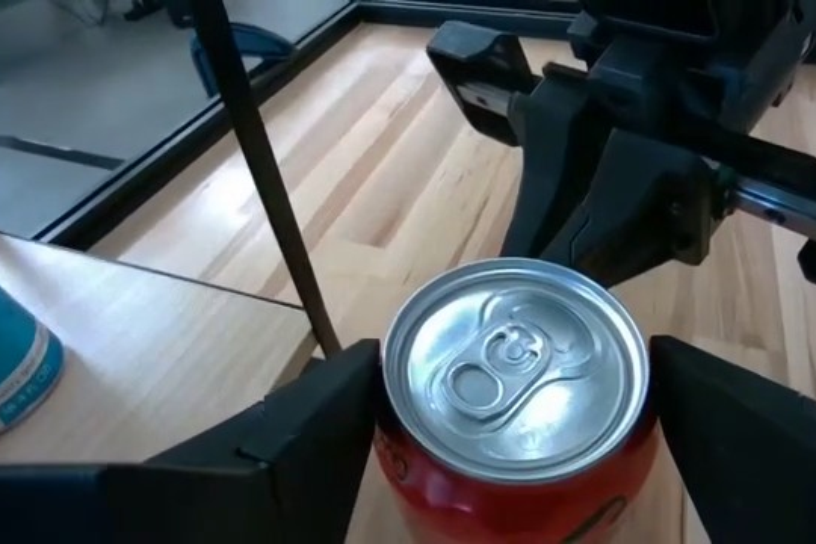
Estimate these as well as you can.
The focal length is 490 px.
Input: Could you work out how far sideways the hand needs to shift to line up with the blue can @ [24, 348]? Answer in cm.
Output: Left by 17.2 centimetres
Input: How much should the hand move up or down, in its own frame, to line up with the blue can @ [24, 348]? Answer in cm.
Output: Down by 2.9 centimetres
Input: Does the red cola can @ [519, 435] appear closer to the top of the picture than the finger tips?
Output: No
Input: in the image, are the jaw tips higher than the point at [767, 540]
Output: Yes
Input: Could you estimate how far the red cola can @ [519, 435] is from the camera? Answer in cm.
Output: Approximately 9.0 centimetres
